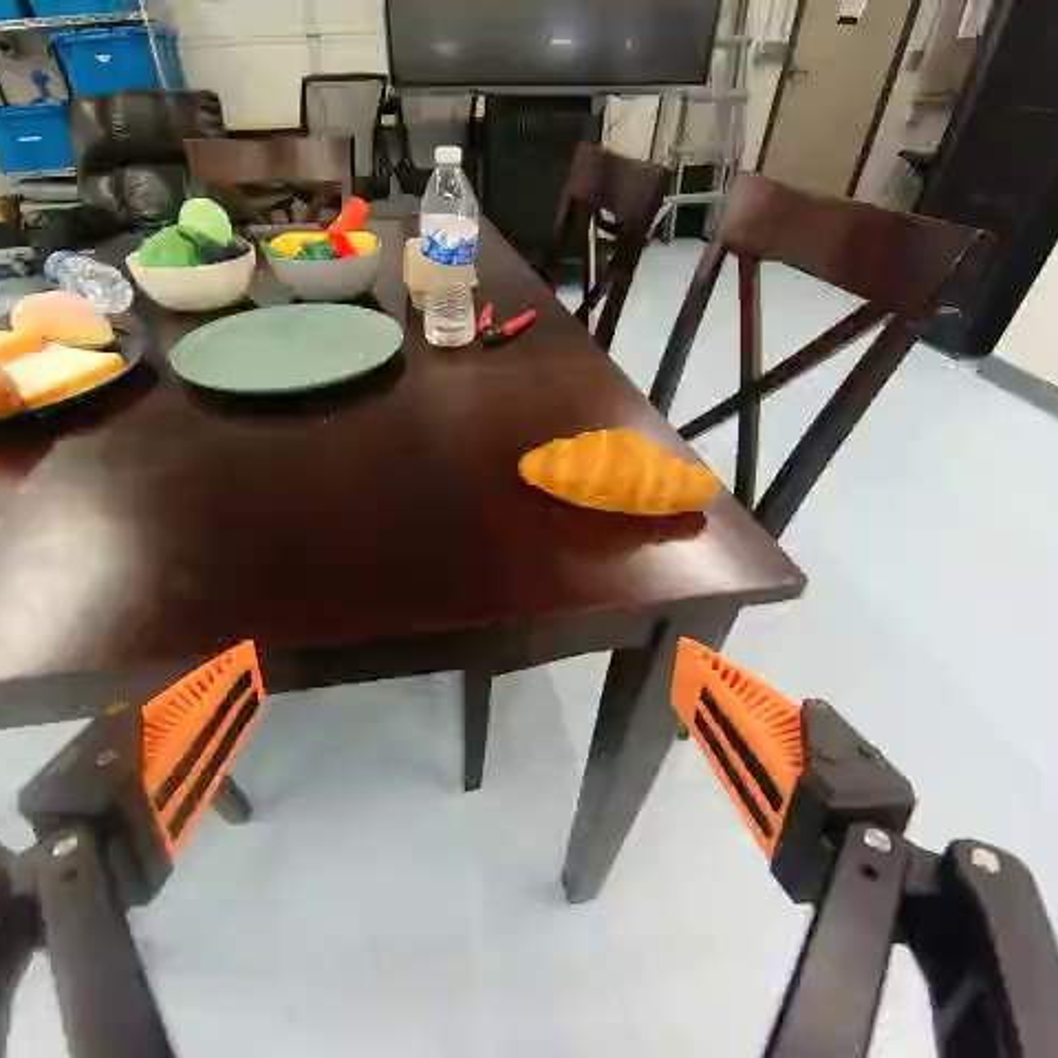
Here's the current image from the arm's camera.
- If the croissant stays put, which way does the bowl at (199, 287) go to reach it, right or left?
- Right.
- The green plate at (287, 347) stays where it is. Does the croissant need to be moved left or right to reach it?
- Left.
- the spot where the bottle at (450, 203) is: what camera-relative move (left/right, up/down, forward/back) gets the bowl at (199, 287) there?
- 13.0 inches to the right, 0.4 inches up, 5.8 inches back.
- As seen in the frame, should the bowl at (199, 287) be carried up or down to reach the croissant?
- Down.
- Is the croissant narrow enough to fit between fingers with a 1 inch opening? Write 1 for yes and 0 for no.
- 0
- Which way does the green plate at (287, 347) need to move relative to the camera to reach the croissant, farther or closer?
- Closer.
